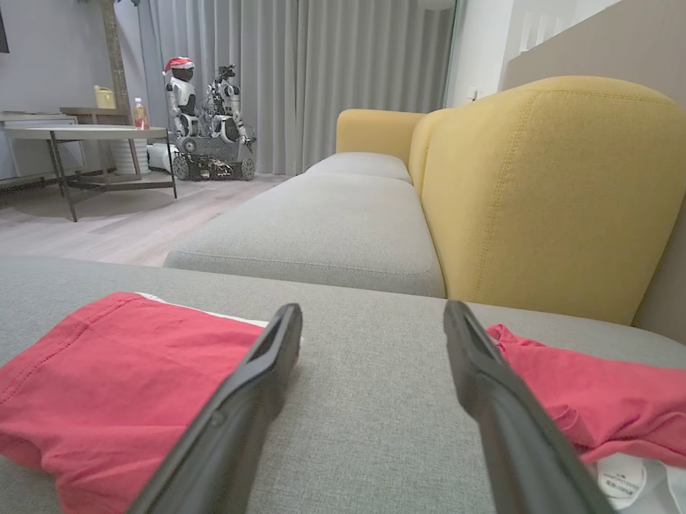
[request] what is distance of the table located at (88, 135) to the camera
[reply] 192.9 cm.
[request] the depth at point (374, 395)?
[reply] 27.0 cm.
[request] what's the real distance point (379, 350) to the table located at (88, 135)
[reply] 221.0 cm.
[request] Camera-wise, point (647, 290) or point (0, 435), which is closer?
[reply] Point (0, 435).
